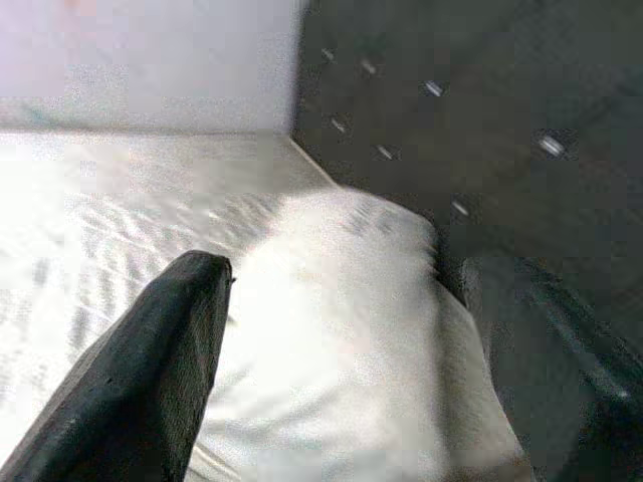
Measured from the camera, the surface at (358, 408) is 41.3 centimetres away.
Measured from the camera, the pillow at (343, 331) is 46.7 centimetres away.
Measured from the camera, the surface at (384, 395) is 42.2 centimetres away.
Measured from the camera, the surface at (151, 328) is 6.6 centimetres away.
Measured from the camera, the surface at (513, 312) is 8.2 centimetres away.
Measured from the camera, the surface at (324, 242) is 60.7 centimetres away.
